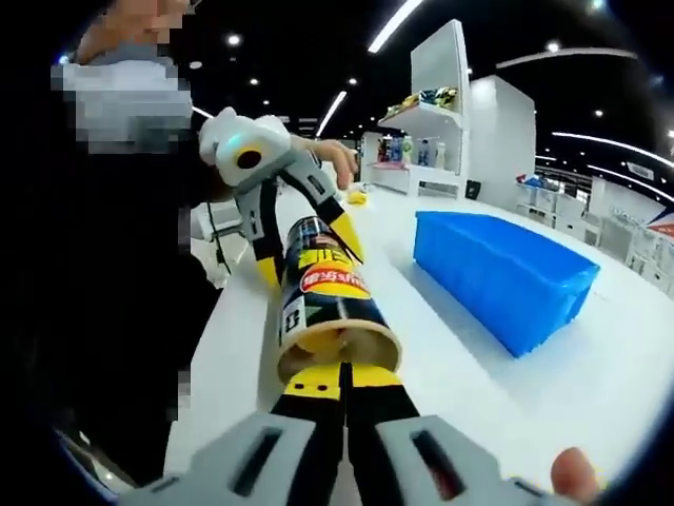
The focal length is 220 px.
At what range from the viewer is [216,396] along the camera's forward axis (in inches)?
4.14

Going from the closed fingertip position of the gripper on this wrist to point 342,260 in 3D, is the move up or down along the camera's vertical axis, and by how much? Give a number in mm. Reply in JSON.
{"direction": "up", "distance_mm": 50}

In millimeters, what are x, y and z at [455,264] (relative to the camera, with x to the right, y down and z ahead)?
(115, 11, 219)

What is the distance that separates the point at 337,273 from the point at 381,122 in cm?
169.6

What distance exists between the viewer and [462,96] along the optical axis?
3.084ft

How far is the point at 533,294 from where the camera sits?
0.119 meters

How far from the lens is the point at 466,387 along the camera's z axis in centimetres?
12.0

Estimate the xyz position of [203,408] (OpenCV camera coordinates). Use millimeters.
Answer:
(-93, 100, 93)

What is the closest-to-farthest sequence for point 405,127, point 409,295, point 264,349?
point 264,349 → point 409,295 → point 405,127

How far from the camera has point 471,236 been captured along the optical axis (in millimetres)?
194

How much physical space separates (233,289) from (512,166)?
3318mm

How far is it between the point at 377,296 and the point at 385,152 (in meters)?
1.456

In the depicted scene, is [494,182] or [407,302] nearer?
[407,302]

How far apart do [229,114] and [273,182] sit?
3.75 inches

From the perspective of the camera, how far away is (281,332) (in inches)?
4.08

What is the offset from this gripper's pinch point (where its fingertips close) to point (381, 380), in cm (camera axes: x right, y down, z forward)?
(0.3, 0.0, -4.3)

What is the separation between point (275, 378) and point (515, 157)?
135.46 inches

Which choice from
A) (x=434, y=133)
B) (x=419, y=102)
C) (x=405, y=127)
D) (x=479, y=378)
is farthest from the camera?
(x=405, y=127)

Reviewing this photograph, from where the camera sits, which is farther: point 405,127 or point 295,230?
point 405,127

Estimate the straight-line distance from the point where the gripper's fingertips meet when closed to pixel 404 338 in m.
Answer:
0.061

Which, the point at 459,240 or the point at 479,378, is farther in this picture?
the point at 459,240

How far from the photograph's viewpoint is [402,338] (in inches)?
6.83

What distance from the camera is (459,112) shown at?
3.265 feet

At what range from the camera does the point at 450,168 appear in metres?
1.183

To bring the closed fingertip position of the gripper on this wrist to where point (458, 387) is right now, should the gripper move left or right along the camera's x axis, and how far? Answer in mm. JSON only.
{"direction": "right", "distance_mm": 66}

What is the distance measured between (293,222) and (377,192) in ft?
2.542

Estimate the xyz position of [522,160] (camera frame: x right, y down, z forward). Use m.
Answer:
(2.519, -1.342, 2.261)
